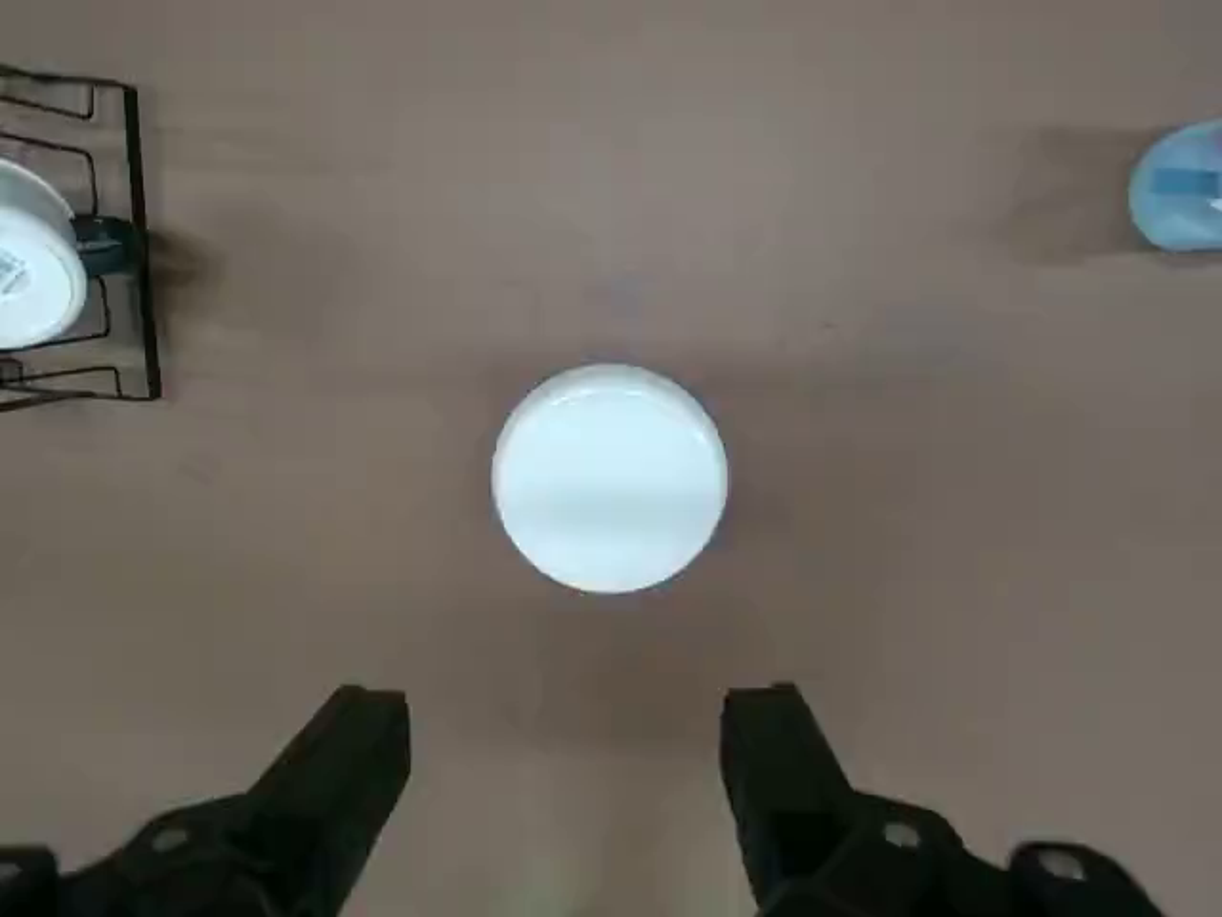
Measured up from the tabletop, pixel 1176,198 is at 0.034m.
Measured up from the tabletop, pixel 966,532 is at 0.000m.
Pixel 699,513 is 0.027m above the tabletop.
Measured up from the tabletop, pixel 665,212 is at 0.000m.
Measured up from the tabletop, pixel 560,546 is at 0.027m.
